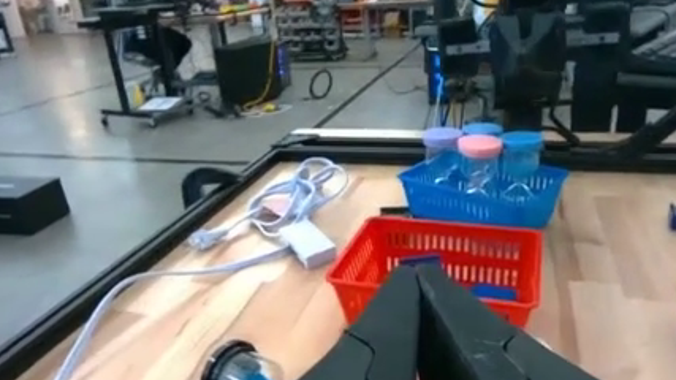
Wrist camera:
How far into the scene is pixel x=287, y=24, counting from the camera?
5.16 m
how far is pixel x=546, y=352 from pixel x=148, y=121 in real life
4.85 m
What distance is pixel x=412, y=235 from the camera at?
0.46 m
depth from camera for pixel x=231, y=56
4.39 m
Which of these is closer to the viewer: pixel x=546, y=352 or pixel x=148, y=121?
pixel x=546, y=352
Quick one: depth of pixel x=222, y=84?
4.42 m
